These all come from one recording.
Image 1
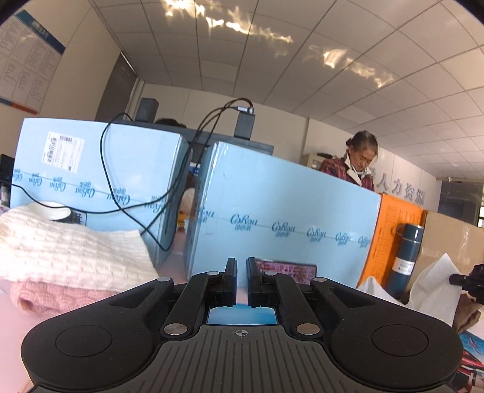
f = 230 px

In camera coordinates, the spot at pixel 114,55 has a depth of 2.4 meters.
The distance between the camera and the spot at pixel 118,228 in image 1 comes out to 0.4 meters.
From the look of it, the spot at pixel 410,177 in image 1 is 4.6 meters from the camera.
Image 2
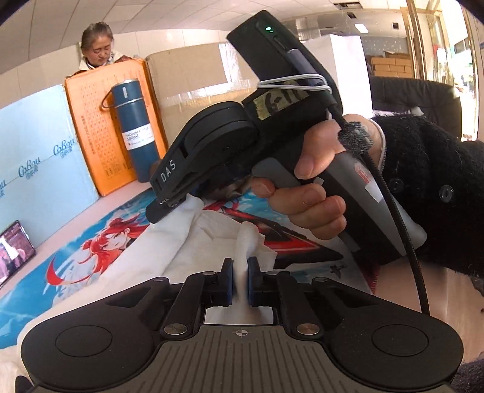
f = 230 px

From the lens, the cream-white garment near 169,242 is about 0.2 meters away.
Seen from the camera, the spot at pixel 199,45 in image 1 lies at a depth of 2.4 meters.
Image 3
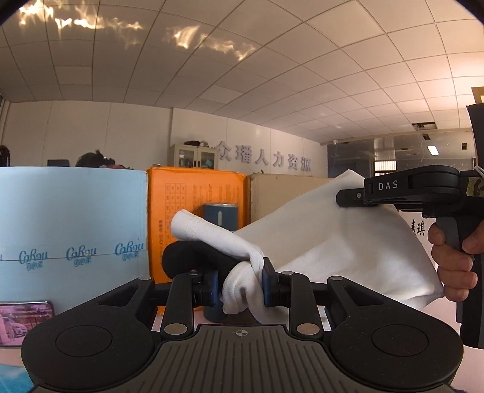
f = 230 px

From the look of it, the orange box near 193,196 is 0.4 meters from the camera.
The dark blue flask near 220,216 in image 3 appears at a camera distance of 0.4 meters.
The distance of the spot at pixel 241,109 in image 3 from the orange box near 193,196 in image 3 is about 4.2 meters.
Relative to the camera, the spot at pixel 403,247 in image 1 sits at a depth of 0.5 meters.
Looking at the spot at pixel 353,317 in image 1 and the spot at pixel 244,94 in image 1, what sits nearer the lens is the spot at pixel 353,317 in image 1.
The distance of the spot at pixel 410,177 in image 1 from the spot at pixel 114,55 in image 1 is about 6.6 meters.
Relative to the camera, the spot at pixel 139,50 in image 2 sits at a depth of 3.3 meters.
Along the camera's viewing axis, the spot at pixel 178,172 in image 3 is 0.4 meters out.
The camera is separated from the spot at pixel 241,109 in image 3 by 4.1 meters.
